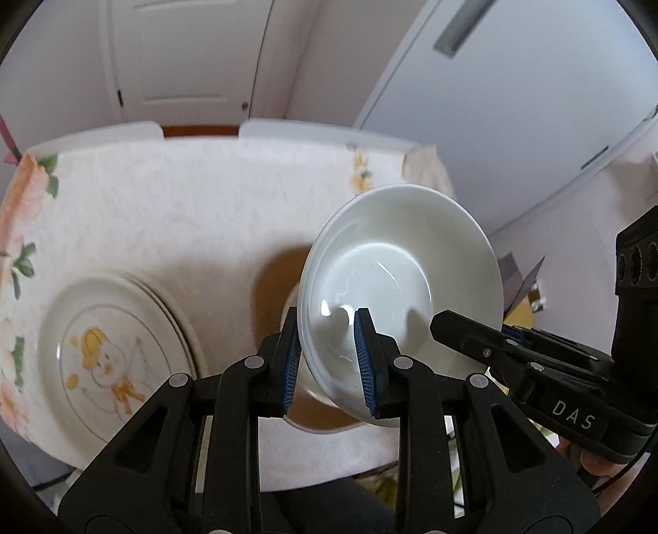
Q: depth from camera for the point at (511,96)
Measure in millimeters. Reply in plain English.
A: In camera coordinates, the point at (511,96) has a depth of 292 millimeters.
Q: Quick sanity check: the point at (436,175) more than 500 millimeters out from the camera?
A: no
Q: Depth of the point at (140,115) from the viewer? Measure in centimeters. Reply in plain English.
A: Looking through the camera, the point at (140,115) is about 81.3 centimeters away.
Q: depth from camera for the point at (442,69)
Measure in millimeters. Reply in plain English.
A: The distance from the camera to the point at (442,69) is 274 millimeters.
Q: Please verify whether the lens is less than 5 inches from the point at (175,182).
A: no
